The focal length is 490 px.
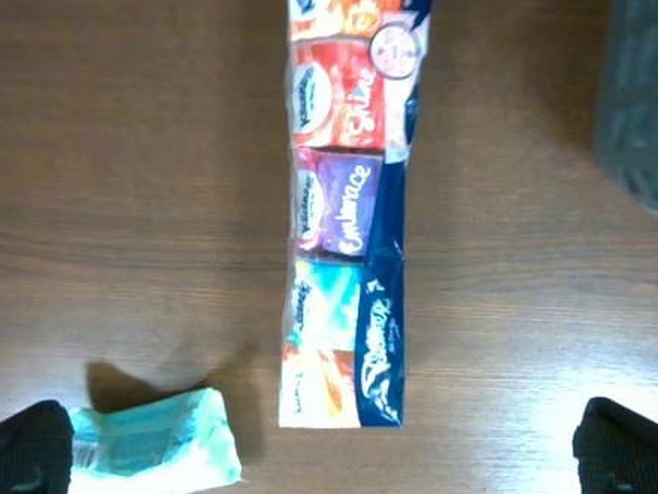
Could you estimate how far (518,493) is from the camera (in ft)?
1.144

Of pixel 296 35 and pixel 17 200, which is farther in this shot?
pixel 17 200

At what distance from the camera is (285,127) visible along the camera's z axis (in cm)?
30.6

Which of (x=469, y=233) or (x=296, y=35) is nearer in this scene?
(x=296, y=35)

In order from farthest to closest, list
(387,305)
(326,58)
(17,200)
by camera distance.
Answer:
(17,200) → (387,305) → (326,58)

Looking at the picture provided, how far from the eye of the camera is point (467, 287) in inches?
12.68

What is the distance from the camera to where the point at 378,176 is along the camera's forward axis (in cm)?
24.8

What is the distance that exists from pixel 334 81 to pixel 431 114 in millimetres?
88

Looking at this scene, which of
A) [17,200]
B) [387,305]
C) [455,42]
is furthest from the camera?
[17,200]

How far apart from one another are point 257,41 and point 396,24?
99mm

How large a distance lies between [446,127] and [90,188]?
23.1 centimetres

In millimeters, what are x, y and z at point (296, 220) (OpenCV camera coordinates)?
(-18, -14, 263)

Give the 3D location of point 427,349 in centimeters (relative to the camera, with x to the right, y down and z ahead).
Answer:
(6.8, 7.1, 33.0)

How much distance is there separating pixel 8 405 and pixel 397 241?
0.298 m

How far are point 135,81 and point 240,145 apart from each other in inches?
2.95

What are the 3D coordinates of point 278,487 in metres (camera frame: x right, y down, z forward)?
(-0.037, 0.176, 0.350)

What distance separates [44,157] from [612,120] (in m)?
0.346

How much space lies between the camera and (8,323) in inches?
13.04

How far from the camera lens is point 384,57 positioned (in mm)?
238

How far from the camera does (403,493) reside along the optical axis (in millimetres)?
350

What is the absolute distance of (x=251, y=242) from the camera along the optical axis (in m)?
0.319

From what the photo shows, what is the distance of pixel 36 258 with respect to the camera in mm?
323

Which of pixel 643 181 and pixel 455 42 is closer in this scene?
pixel 643 181
